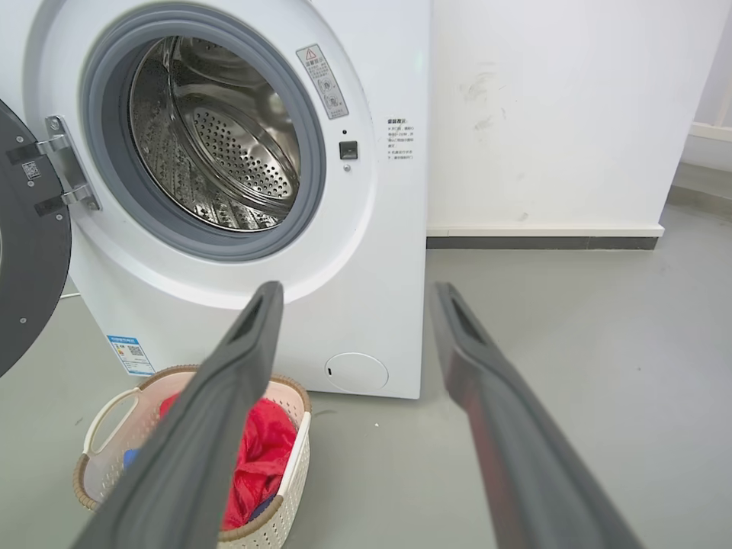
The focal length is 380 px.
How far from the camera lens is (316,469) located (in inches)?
24.41

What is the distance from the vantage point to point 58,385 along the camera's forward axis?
80.4 centimetres

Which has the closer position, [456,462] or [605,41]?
[456,462]

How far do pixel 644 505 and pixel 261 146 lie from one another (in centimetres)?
94.8

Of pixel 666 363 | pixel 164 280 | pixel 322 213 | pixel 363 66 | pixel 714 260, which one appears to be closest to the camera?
pixel 363 66

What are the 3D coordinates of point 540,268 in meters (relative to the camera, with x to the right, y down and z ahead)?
(0.486, -0.019, 1.067)

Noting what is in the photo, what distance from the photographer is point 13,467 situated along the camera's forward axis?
638mm

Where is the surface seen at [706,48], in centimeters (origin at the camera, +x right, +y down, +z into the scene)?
(76.6, -50.8, 83.0)

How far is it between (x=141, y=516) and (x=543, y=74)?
1.074m

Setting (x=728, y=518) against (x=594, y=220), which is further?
(x=594, y=220)

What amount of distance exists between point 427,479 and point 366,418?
0.149 metres

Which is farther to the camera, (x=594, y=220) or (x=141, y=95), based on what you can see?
(x=594, y=220)

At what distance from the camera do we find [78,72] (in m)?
0.448

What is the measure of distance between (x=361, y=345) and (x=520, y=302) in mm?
511

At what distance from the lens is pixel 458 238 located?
1150 millimetres

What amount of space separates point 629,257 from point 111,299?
1267 millimetres

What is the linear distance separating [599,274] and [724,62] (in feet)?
2.888

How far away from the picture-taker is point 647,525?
527mm

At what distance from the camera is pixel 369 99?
408mm

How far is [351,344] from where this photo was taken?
629 mm

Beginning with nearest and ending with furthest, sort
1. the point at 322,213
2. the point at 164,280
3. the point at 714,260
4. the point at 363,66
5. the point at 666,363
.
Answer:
1. the point at 363,66
2. the point at 322,213
3. the point at 164,280
4. the point at 666,363
5. the point at 714,260

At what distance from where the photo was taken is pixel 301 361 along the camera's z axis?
0.669m

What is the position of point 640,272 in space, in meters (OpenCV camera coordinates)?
(0.727, -0.006, 1.014)
